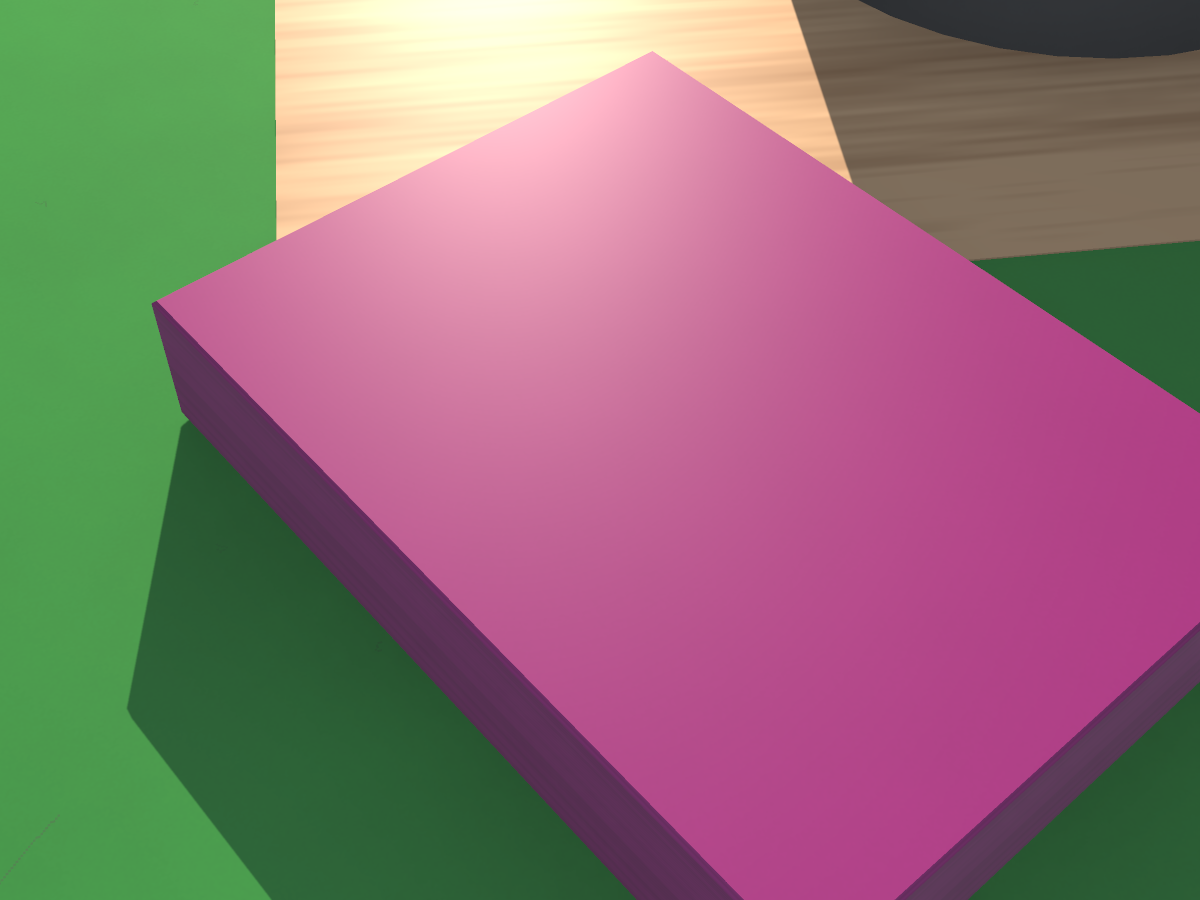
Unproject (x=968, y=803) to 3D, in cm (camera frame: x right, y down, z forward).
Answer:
(5.2, 5.0, 21.8)

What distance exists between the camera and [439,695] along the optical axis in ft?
0.87

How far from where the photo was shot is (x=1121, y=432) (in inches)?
10.45

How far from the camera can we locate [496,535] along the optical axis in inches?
9.81

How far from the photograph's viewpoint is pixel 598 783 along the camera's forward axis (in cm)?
22.8

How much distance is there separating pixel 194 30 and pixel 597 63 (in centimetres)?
10.3

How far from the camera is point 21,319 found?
0.33 m

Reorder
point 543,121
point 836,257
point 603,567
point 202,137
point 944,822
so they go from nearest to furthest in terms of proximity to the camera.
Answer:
point 944,822 → point 603,567 → point 836,257 → point 543,121 → point 202,137

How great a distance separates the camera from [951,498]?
255 millimetres

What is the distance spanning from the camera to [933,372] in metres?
0.27

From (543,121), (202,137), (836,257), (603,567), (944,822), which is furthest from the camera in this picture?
(202,137)

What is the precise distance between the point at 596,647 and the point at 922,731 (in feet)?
0.16

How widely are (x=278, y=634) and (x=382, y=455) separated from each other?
0.04 metres

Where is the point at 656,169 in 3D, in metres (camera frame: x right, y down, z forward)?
(0.011, -0.056, 0.311)

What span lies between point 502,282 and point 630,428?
0.141 ft

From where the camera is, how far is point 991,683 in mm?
232

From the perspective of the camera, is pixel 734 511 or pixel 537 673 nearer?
pixel 537 673

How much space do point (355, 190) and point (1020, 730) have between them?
0.654 ft

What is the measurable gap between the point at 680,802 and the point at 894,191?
0.18 metres

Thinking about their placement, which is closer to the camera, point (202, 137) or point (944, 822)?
point (944, 822)

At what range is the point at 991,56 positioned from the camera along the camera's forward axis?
1.283 ft

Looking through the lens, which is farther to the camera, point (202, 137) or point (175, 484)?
point (202, 137)

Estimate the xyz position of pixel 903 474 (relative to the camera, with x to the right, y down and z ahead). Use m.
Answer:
(0.050, 0.004, 0.259)
